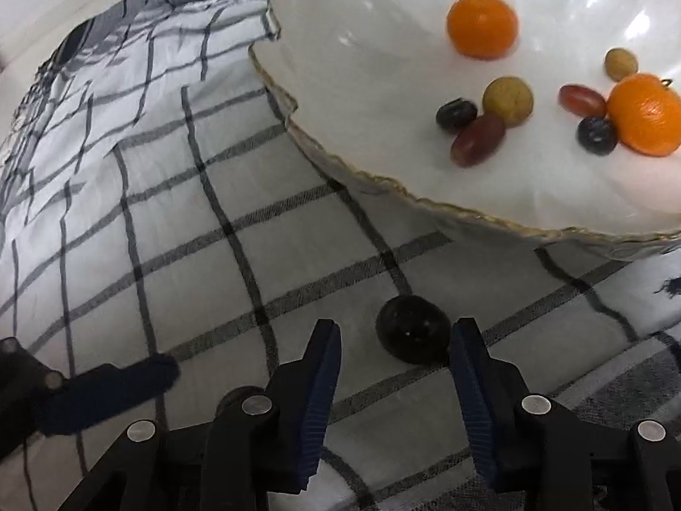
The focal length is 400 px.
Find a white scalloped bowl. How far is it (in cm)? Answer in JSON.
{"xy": [362, 64], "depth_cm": 22.7}
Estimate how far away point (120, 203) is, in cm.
21.0
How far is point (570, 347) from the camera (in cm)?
14.5
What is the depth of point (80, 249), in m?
0.195
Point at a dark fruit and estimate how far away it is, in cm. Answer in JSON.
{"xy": [412, 330], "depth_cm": 13.9}
